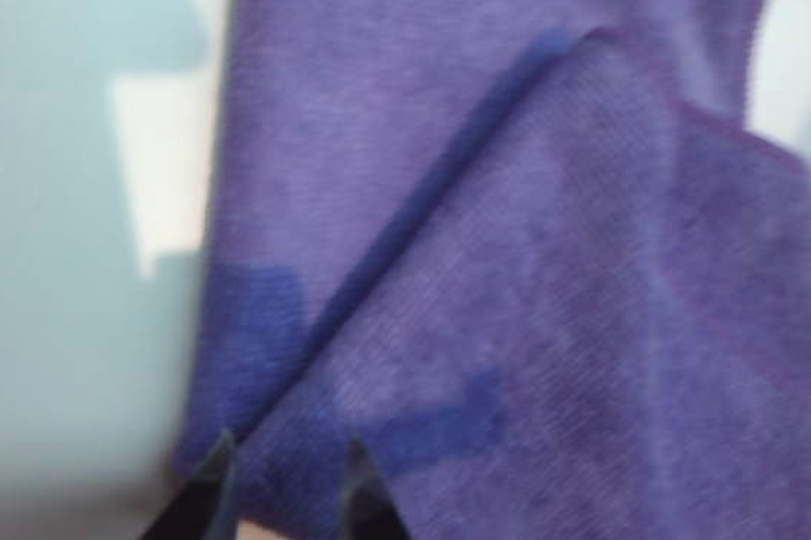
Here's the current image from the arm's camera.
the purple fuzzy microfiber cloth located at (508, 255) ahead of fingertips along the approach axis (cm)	6
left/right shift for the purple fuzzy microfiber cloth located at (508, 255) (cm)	right by 4
